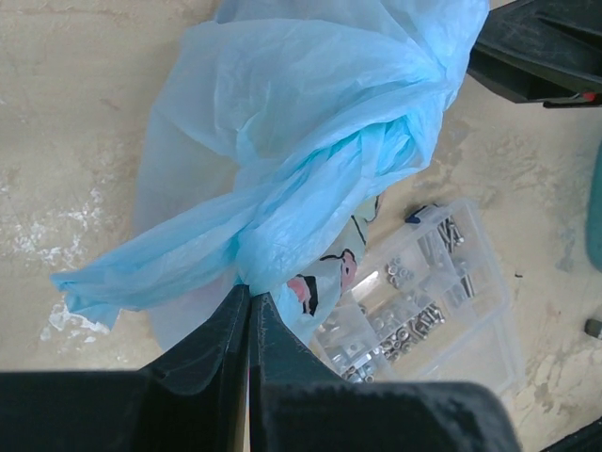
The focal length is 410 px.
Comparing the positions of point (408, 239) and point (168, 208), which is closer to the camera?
point (168, 208)

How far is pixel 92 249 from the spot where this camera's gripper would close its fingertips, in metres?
0.213

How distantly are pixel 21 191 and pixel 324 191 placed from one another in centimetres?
25.4

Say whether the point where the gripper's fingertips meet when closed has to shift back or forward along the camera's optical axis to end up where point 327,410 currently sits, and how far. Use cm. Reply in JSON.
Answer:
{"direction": "back", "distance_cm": 11.5}

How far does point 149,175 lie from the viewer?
301 millimetres

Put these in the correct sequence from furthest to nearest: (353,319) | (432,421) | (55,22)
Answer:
(353,319) → (55,22) → (432,421)

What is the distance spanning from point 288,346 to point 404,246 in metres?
0.337

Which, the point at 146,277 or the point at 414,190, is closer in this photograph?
the point at 146,277

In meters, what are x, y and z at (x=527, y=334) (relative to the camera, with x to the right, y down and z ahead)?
(0.276, 0.133, 0.509)

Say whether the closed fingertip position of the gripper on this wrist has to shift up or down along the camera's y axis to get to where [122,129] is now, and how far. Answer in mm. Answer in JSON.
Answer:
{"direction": "up", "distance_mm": 100}

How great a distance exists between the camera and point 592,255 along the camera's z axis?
521mm

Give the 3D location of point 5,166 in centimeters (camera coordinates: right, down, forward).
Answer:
(-21.2, -4.3, 27.4)

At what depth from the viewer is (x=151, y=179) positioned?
30.1 centimetres

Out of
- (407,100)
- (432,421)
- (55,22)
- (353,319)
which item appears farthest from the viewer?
(353,319)

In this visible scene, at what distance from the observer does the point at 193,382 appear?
2.64 inches

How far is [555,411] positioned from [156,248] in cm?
60.9

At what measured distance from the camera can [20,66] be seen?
269mm

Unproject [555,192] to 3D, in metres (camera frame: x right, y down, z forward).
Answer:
(0.298, -0.039, 0.492)

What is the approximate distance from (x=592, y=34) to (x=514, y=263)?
31.3cm

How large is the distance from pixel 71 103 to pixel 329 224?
24.4 cm

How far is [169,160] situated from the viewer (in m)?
0.299

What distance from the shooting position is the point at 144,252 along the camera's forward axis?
0.149 meters

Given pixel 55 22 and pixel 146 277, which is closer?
pixel 146 277

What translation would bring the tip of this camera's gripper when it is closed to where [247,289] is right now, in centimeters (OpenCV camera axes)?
(0.0, -0.3, -0.7)

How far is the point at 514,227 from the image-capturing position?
1.553 ft

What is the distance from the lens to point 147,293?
15.1 centimetres

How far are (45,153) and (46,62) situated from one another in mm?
65
